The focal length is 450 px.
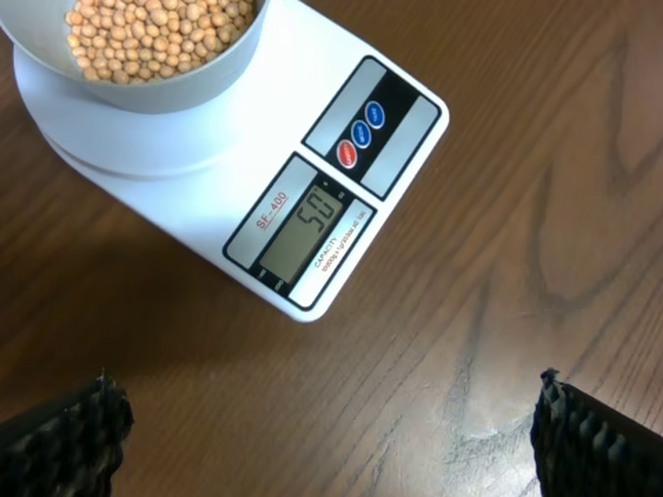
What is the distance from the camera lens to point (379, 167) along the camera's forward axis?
0.813 feet

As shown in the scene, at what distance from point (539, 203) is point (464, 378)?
11.4 centimetres

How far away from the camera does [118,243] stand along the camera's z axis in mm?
244

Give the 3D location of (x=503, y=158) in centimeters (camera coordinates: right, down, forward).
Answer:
(10.5, -5.5, 27.2)

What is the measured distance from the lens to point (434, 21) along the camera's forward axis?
0.943 feet

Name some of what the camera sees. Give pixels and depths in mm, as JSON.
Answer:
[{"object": "scale", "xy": [235, 180], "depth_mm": 233}]

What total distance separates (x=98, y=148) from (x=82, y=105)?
22 mm

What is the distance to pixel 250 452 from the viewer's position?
228 mm

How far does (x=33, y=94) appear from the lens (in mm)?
215

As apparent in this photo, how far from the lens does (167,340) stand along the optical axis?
23.6cm

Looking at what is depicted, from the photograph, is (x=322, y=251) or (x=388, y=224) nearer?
(x=322, y=251)

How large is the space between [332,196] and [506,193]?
0.353 ft

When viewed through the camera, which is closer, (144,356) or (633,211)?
(144,356)

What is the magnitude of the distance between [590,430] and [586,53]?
0.958 feet

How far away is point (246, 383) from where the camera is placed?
235 millimetres

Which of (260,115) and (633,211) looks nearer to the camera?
(260,115)

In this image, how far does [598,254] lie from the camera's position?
265 millimetres

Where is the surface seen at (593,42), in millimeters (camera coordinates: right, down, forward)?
(174, -137, 294)
